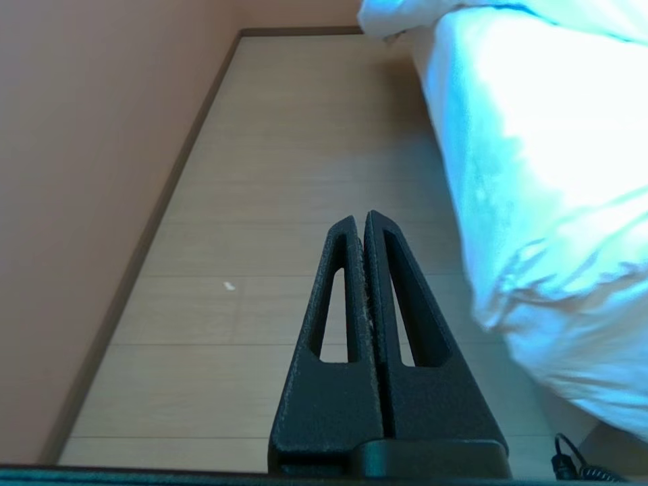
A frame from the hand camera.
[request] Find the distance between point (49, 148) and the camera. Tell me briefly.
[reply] It's about 30.2 inches away.
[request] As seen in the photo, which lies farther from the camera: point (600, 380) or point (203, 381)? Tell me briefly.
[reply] Point (203, 381) is further.
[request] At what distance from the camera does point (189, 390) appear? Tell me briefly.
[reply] Its depth is about 33.4 inches.
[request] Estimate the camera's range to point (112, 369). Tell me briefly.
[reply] 34.8 inches.
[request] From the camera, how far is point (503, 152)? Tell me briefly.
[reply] Roughly 20.0 inches.
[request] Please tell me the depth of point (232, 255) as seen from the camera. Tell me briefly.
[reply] Around 43.6 inches.
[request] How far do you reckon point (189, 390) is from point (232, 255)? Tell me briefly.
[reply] Somewhere around 14.4 inches.
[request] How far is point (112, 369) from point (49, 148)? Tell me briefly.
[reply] About 17.4 inches apart.
